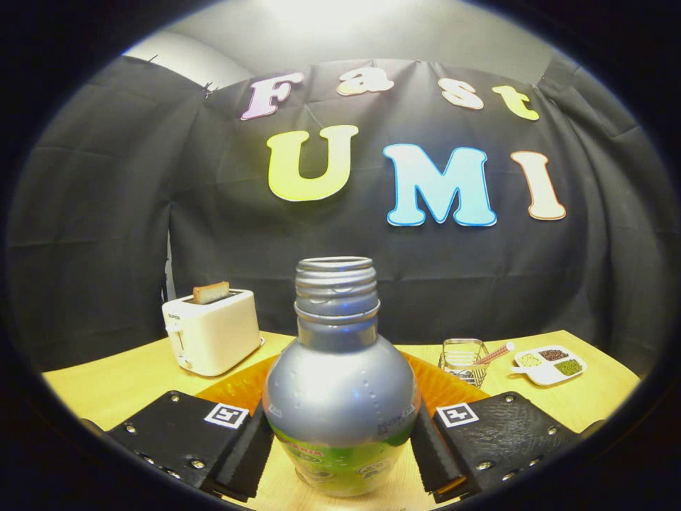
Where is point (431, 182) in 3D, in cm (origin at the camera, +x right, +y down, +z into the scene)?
(25.8, -24.3, 59.9)

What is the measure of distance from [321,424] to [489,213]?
2.270 ft

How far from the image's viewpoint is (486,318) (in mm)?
551

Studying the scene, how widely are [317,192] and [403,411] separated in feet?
2.20

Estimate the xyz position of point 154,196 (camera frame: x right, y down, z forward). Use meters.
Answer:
(-0.830, -0.316, 0.761)

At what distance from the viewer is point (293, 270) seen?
0.68m

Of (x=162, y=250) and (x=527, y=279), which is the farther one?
(x=162, y=250)

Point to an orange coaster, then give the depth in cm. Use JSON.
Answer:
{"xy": [231, 390], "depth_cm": 8.4}

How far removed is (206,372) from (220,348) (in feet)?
0.21

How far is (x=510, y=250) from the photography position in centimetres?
54.0

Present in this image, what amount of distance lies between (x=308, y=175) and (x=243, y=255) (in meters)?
0.36

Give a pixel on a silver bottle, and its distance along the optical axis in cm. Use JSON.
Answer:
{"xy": [341, 387], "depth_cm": 6.4}

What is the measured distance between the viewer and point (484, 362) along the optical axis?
0.788ft

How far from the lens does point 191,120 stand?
83.9cm

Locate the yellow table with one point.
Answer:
(118, 387)

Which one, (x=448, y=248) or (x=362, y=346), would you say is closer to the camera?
(x=362, y=346)

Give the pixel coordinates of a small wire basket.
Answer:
(462, 360)

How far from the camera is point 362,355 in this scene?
72 millimetres

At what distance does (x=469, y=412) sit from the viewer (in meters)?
0.06

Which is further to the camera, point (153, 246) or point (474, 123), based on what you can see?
point (153, 246)

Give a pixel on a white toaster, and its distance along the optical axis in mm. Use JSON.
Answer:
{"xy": [211, 332], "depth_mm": 340}

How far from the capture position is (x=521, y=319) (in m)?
0.52
